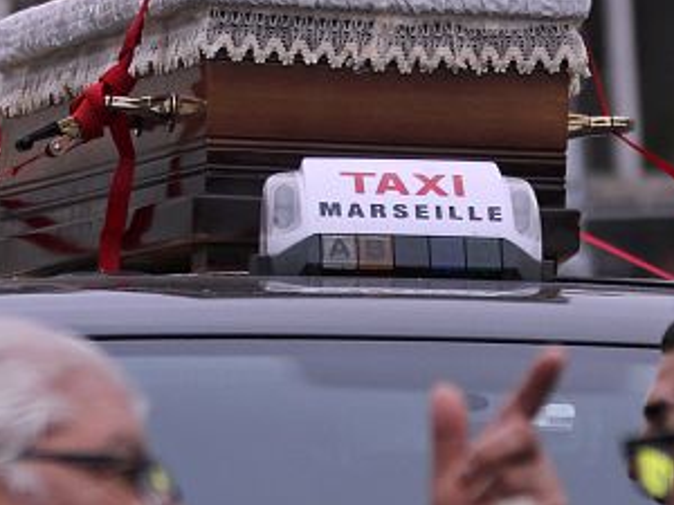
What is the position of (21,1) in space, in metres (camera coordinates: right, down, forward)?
(-1.30, -1.04, 29.94)

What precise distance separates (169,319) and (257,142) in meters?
2.13

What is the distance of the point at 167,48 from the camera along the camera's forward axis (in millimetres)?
11790

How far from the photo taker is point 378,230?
10828mm

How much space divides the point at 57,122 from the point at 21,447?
7.19m

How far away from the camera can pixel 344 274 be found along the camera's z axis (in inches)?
417

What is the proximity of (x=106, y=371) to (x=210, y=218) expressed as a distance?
17.7ft

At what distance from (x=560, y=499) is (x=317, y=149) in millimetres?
5580

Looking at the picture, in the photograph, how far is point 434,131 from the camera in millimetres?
11906

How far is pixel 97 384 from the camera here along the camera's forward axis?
5762mm

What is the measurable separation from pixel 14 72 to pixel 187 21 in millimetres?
2189

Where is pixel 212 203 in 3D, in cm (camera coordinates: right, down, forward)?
(-19, -8, 1126)

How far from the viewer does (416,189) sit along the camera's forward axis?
11.1 metres

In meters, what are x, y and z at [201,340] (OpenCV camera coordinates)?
(-0.18, 0.11, 9.34)

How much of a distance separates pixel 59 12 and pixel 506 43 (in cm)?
140

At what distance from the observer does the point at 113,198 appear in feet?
38.9

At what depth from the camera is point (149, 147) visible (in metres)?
11.9

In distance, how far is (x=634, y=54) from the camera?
44.6m
